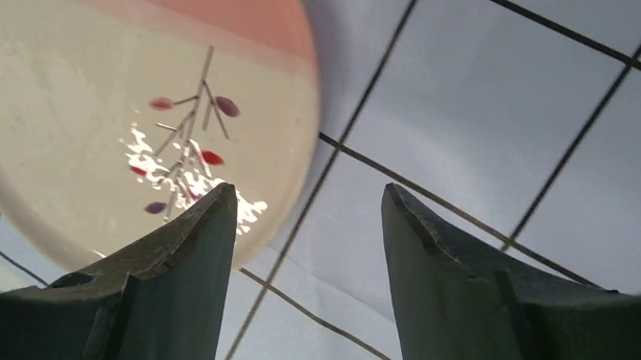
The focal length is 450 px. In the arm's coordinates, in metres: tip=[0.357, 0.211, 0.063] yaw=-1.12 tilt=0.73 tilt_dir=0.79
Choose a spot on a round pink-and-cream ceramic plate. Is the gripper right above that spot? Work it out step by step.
Round pink-and-cream ceramic plate: at (131, 60)
Where the gripper would land: (348, 153)
Gap right in the image: about -0.107 m
Gap up in the image: about 0.041 m
Image right, in the arm's axes = (cos(yaw), sin(yaw)) = (cos(-1.12), sin(-1.12)) = (0.436, -0.900)
Image up, in the arm's axes = (-sin(yaw), cos(yaw)) = (0.900, 0.436)
Move = gap right * image right + gap up * image up = -0.107 * (0.436, -0.900) + 0.041 * (0.900, 0.436) = (-0.010, 0.114) m
Goal = tip + move = (0.357, 0.211) + (-0.010, 0.114) = (0.347, 0.325) m
Length of the move = sqrt((-0.010)^2 + 0.114^2) = 0.114 m
Lined up (within 0.02 m)? 0.114 >= 0.02, so no
